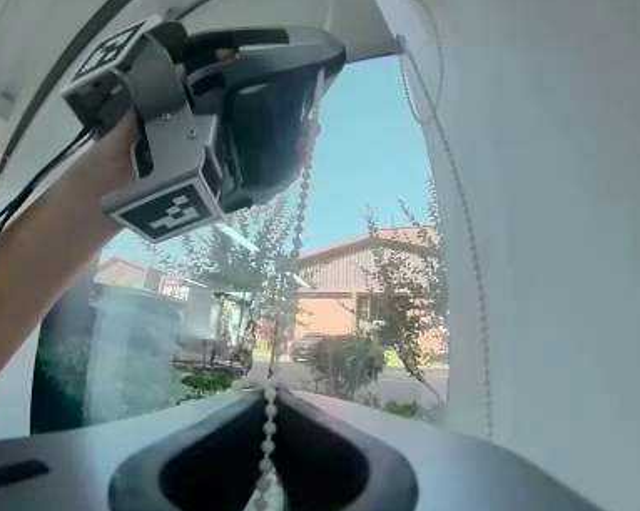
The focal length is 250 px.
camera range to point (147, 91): 101 mm.
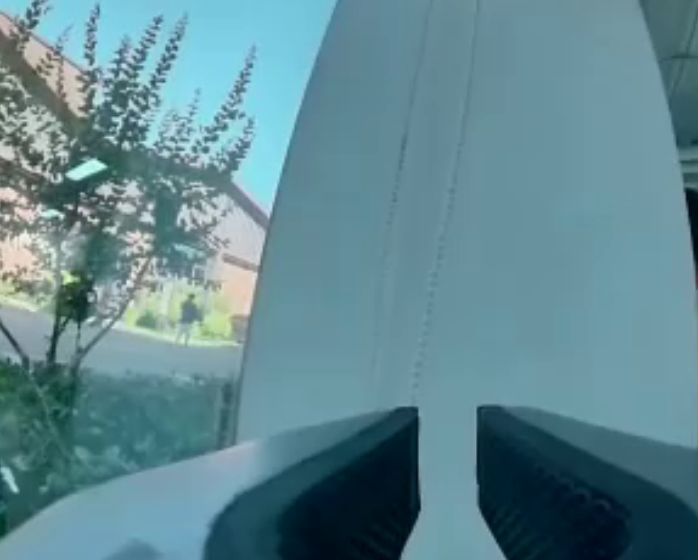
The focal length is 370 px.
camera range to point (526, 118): 274 mm.
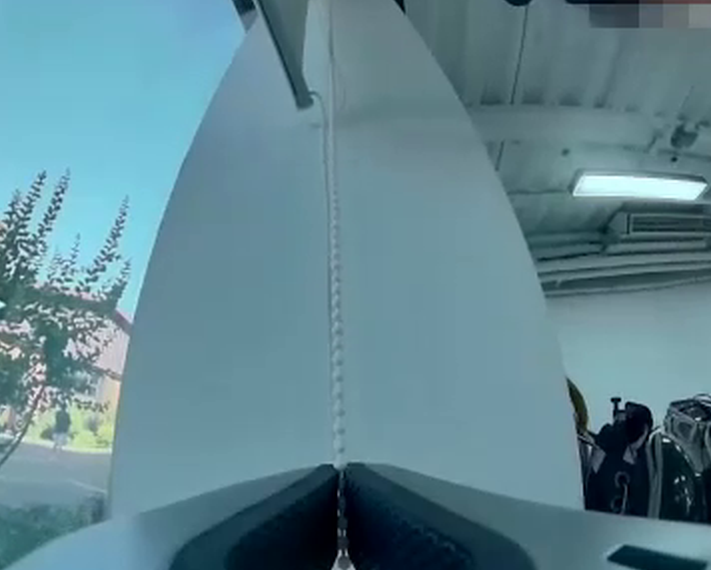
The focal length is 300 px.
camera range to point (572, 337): 2342 mm.
